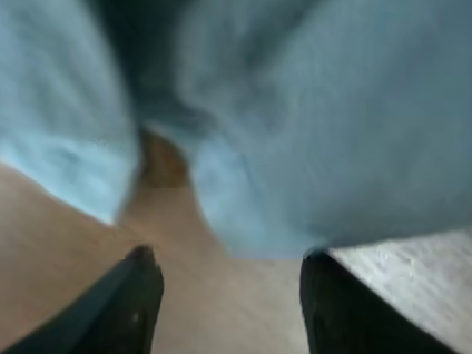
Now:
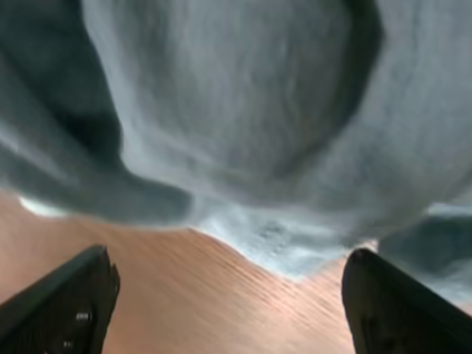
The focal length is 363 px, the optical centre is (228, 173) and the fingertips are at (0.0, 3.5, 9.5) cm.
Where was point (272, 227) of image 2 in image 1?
[62, 154]
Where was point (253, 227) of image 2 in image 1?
[42, 154]
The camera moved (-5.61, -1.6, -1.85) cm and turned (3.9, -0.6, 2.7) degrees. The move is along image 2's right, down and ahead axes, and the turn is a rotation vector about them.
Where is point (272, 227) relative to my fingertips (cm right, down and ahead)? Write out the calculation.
Match in image 1: (62, 154)
Lens distortion: small
Without the rotation = (62, 154) rotated by (-3.9, 0.6, -2.7) degrees = (67, 186)
Disparity in x = 67 - 272 = -205 px
Pixels from centre = 67 - 228 = -161 px
Depth = (focal length · move right - pixels from centre · move ahead) / disparity = (363 · (-5.61) - (-161) · (-1.85)) / (-205) = (-2036.43 - 297.85) / (-205) = -2334.28 / (-205) = 11.4 cm
Right of the camera = (x - centre x) · depth / focal length = (272 - 228) · 11.4 / 363 = 1.4 cm
Down from the camera = (y - centre y) · depth / focal length = (227 - 173) · 11.4 / 363 = 1.7 cm
From the fingertips = (right, down, depth) - fingertips = (1.4, 1.7, 11.4) - (0.0, 3.5, 9.5) = (1.4, -1.8, 1.9) cm
Between the fingers? no
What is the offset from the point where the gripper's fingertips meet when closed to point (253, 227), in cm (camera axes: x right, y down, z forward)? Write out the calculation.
Match in image 1: (42, 154)
Lens distortion: small
Without the rotation = (42, 154) rotated by (-3.9, 0.6, -2.7) degrees = (47, 187)
Disparity in x = 47 - 253 = -206 px
Pixels from centre = 47 - 228 = -181 px
Depth = (focal length · move right - pixels from centre · move ahead) / disparity = (363 · (-5.61) - (-181) · (-1.85)) / (-206) = (-2036.43 - 334.85) / (-206) = -2371.28 / (-206) = 11.5 cm
Right of the camera = (x - centre x) · depth / focal length = (253 - 228) · 11.5 / 363 = 0.8 cm
Down from the camera = (y - centre y) · depth / focal length = (227 - 173) · 11.5 / 363 = 1.7 cm
From the fingertips = (right, down, depth) - fingertips = (0.8, 1.7, 11.5) - (0.0, 3.5, 9.5) = (0.8, -1.8, 2.0) cm
Between the fingers? no
